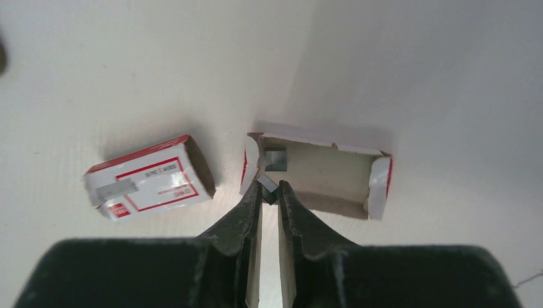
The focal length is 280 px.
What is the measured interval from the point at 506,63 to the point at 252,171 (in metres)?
0.139

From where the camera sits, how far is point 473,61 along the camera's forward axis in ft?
0.445

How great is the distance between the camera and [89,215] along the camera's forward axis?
0.617 feet

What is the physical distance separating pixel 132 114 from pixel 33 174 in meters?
0.088

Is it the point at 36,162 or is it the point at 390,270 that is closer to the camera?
the point at 390,270

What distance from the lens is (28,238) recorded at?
7.86 inches

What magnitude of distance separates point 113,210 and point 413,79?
186mm

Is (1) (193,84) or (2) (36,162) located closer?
(1) (193,84)

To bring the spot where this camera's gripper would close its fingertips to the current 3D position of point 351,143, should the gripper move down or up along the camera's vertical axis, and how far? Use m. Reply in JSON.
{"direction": "up", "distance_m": 0.023}

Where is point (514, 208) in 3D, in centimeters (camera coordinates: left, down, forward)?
(-13.8, 3.1, 15.7)

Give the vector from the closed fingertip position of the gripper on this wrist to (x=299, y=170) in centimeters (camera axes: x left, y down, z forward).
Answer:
(-1.7, -0.8, 1.0)

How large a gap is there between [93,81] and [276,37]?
0.355ft

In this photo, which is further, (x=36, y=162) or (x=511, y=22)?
(x=36, y=162)

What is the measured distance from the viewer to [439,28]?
0.133 meters

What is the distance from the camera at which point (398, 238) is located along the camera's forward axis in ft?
0.558

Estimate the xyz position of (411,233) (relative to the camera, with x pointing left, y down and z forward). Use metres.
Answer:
(-0.084, 0.048, 0.168)

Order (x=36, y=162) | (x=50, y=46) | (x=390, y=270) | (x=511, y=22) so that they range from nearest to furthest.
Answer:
(x=390, y=270), (x=511, y=22), (x=50, y=46), (x=36, y=162)

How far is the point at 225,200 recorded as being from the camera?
174mm

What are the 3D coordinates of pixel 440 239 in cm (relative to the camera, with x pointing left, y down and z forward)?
(-10.2, 5.2, 16.8)

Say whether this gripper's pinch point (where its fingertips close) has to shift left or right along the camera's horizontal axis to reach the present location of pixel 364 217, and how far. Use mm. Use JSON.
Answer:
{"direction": "right", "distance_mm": 53}

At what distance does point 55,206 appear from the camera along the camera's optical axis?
0.189 meters

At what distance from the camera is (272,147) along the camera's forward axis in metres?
0.158

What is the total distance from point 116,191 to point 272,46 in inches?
4.75

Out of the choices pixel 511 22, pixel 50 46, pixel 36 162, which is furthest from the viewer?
pixel 36 162

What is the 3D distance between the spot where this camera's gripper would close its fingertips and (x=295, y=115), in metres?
0.041

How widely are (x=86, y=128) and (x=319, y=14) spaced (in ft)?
0.495

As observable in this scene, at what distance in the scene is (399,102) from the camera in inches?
5.71
